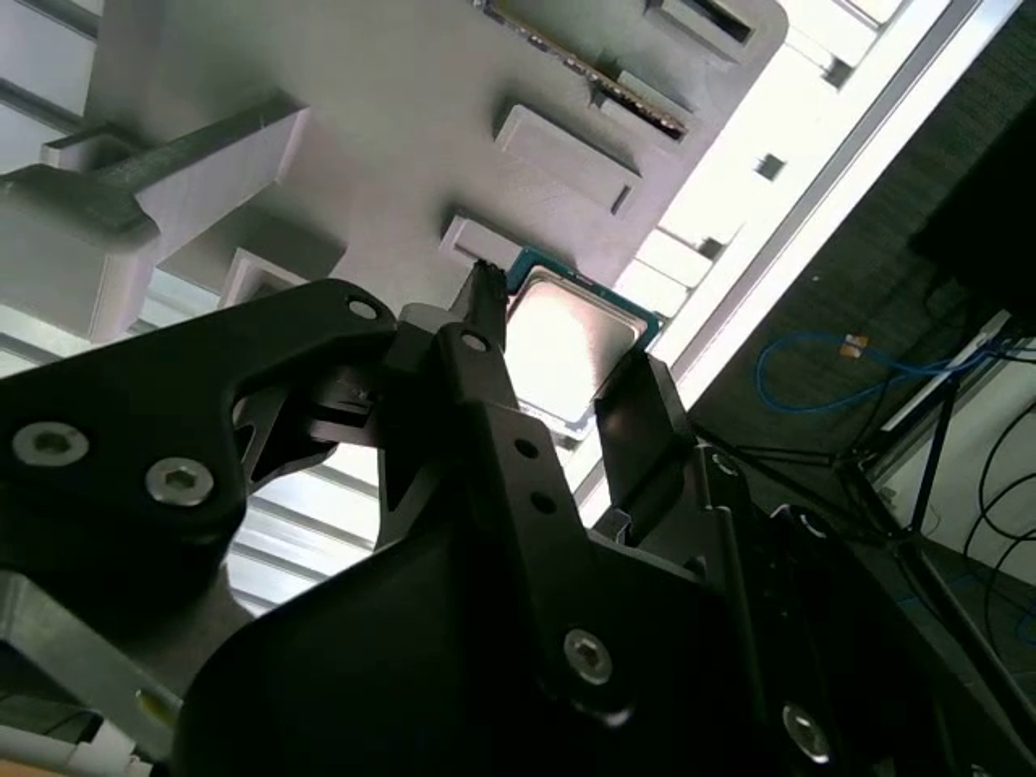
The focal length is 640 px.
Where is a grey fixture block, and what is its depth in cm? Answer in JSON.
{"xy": [526, 136], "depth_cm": 23.9}
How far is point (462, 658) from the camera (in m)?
0.068
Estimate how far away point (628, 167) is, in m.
0.252
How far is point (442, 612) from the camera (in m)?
0.072
